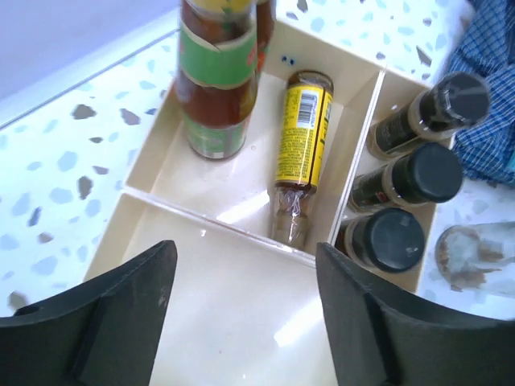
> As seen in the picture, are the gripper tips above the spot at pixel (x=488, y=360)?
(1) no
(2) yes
2
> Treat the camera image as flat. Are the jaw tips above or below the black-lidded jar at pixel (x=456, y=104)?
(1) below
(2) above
1
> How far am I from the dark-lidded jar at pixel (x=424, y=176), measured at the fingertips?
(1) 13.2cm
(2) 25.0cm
1
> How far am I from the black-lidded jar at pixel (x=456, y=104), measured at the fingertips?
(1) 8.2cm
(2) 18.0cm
2
